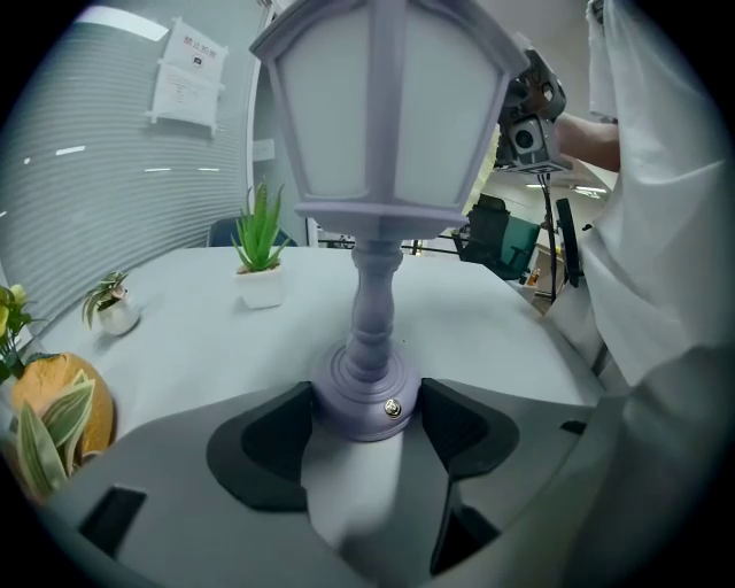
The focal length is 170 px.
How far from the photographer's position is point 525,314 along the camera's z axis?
0.682 feet

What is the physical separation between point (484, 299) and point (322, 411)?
26.2cm

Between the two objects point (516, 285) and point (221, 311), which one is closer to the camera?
point (221, 311)

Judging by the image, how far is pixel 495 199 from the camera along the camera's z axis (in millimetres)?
1522

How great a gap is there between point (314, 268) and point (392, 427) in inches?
10.66

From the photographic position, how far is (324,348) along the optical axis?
0.461ft

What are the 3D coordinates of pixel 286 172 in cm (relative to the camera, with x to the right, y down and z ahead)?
(-82.5, -124.0, 143.4)

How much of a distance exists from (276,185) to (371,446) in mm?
2069

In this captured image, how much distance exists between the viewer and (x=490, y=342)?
0.16 meters

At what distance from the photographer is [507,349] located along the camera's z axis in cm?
14.7

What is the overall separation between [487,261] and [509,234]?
45.6cm

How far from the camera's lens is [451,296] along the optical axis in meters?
0.24

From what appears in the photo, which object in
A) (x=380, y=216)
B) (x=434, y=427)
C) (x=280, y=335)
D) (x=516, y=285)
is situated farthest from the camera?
(x=516, y=285)

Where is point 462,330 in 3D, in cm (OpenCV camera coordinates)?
(10.3, 3.8, 17.3)

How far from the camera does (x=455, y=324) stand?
0.596 feet

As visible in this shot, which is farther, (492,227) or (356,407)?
(492,227)

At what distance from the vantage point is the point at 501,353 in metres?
0.14

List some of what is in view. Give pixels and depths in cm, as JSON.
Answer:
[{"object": "lamp", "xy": [378, 172], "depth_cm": 2.9}]
